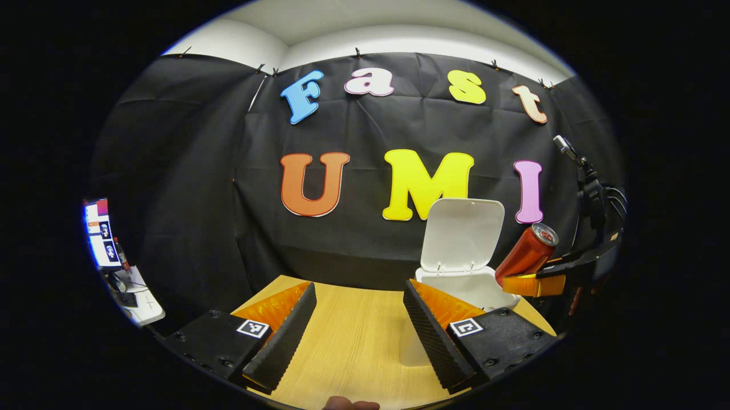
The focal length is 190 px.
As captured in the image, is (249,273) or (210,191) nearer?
(210,191)

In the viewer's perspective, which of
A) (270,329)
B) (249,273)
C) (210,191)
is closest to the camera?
(270,329)

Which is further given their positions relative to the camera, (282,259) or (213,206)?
(282,259)

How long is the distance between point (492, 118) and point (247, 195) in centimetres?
113.3

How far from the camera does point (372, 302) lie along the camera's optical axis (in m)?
0.605

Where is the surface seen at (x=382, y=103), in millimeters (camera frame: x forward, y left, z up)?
(621, -76, 476)

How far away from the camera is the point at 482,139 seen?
1.903ft

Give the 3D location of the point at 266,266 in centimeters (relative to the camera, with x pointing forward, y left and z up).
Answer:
(73.1, 45.4, -31.1)

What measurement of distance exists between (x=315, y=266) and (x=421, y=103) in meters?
0.885

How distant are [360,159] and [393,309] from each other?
64.6 centimetres

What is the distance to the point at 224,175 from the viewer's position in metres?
0.599

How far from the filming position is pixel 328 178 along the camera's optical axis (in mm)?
676

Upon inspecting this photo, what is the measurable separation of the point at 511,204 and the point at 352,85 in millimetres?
871

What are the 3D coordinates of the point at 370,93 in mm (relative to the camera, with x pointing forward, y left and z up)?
(623, -29, 547)

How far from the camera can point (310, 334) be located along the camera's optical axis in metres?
0.403

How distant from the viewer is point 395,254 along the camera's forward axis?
0.679m

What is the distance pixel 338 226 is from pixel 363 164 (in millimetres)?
284

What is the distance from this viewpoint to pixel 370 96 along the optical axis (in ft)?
2.043

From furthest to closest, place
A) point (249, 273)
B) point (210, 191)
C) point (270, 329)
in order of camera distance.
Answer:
point (249, 273), point (210, 191), point (270, 329)

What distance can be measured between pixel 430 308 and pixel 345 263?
64.7 cm

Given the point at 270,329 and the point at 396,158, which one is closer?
the point at 270,329

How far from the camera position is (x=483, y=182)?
1.951ft

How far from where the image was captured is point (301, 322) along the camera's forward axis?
0.094m
